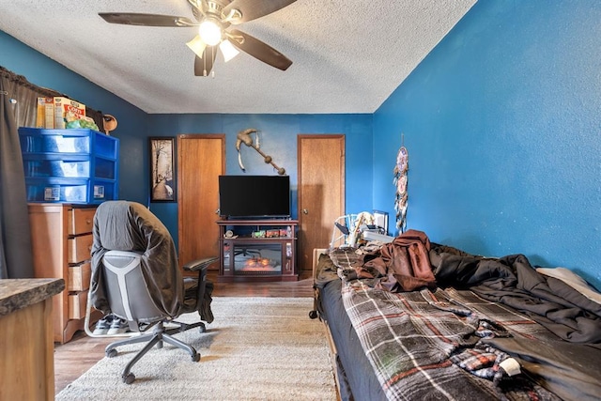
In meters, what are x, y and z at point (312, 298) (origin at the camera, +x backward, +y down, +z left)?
(-2.63, 1.09, -0.13)

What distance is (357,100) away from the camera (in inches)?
121

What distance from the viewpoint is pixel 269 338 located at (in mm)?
1843

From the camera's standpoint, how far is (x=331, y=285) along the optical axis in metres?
1.43

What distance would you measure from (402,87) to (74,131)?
3052 millimetres

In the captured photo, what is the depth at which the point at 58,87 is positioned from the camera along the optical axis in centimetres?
222

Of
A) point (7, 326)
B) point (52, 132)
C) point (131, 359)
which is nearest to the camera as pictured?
point (7, 326)

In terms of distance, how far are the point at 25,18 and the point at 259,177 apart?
233cm

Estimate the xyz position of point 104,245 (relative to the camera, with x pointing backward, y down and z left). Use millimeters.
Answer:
(-1471, 281, 1222)

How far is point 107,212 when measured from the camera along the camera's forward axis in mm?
1431

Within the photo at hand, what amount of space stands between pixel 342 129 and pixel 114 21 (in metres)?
2.78

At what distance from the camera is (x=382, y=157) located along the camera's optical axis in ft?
10.4

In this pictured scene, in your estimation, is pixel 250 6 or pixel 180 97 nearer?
pixel 250 6

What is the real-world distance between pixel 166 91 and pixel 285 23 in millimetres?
1881

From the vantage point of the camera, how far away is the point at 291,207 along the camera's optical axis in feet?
11.7

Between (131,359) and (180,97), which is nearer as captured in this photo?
(131,359)

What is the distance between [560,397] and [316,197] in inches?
123

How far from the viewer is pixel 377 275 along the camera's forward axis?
1.37m

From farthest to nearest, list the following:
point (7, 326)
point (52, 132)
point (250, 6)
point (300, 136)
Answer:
point (300, 136)
point (52, 132)
point (250, 6)
point (7, 326)

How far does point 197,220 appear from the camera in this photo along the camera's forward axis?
3.56 meters

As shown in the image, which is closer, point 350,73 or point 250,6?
point 250,6

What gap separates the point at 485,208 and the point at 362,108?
7.87ft

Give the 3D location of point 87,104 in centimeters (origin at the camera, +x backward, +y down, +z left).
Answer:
(-253, -103, 228)
